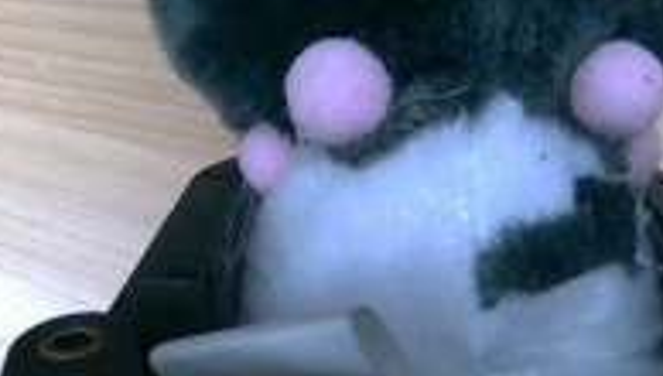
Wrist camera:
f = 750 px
Query: Tell me how far into the scene the surface at (x=408, y=323) sits, measured from the camera. I need it in cm.
Result: 6.3
Query: How far back from the lens is the small plush toy at (x=452, y=152)? I need it in cm.
Result: 6.1
